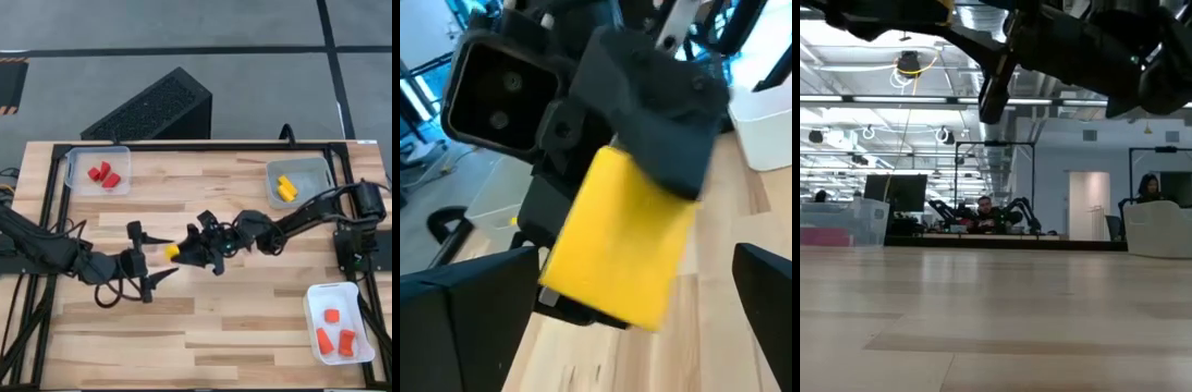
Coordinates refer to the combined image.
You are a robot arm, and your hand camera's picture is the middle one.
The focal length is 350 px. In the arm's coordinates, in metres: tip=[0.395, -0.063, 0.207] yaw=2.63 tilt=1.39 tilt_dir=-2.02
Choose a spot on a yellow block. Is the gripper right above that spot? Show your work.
Yellow block: at (621, 234)
Where the gripper would land: (635, 261)
Gap right in the image ≈ -0.001 m
Gap up in the image ≈ 0.000 m
Image right, in the arm's axes = (cos(yaw), sin(yaw)) = (cos(2.63), sin(2.63)) = (-0.872, 0.490)
Image up, in the arm's axes = (-sin(yaw), cos(yaw)) = (-0.490, -0.872)
Move = gap right × image right + gap up × image up = -0.001 × (-0.872, 0.490) + 0.000 × (-0.490, -0.872) = (0.001, 0.000) m
New position = tip + move = (0.395, -0.063) + (0.001, 0.000) = (0.396, -0.063) m
Distance to move = √(0.001² + 0.000²) = 0.001 m
Lined up (within 0.02 m)? 0.001 < 0.02, so yes
